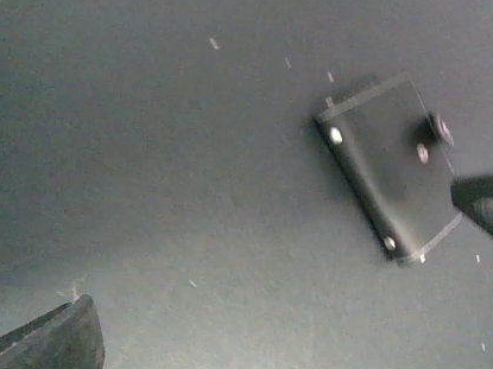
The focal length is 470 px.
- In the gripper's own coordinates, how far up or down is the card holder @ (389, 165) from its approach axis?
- Down by 4.8 centimetres
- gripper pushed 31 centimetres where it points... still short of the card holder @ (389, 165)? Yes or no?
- No
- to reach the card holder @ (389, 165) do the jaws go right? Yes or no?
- Yes
